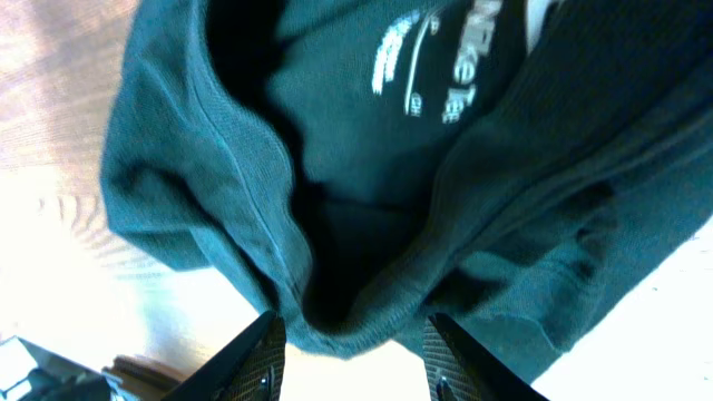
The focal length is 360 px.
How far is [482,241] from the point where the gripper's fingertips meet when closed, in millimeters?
47

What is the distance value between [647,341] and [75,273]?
0.442m

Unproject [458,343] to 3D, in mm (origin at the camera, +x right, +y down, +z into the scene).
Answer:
(21, 29, 73)

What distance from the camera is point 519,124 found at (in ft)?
0.332

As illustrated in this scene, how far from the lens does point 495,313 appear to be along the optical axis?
0.128m

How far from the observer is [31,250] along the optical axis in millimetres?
380

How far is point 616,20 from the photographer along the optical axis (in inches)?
3.46

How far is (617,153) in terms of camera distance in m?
0.091

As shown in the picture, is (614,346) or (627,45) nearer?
(627,45)

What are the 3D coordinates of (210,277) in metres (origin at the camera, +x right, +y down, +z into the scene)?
(-0.095, 0.053, 0.240)

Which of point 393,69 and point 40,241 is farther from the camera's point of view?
point 40,241

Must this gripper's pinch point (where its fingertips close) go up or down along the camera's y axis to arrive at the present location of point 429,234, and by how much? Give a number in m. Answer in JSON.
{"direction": "up", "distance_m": 0.024}

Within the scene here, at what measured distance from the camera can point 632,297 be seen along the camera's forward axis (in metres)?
0.122

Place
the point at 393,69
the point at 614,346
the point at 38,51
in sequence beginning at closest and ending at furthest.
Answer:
the point at 393,69 → the point at 614,346 → the point at 38,51

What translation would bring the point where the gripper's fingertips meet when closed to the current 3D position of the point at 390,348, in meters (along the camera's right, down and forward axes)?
(0.020, 0.044, 0.095)

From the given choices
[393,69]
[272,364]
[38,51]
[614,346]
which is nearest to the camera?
[272,364]

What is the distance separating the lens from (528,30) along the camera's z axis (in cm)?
9.8

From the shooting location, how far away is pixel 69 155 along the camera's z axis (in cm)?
25.2

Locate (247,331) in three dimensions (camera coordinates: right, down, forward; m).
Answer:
(-0.023, 0.029, 0.079)

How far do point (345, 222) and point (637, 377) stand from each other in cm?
12.3

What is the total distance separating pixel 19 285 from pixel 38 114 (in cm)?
35.2

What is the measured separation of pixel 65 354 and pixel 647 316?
2.237 ft

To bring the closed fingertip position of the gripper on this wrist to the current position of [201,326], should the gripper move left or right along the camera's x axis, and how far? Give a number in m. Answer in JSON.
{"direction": "left", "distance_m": 0.118}

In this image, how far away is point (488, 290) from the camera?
4.80 inches

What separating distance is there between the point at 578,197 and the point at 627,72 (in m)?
0.034

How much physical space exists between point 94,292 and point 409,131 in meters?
0.379

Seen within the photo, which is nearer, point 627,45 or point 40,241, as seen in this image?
point 627,45
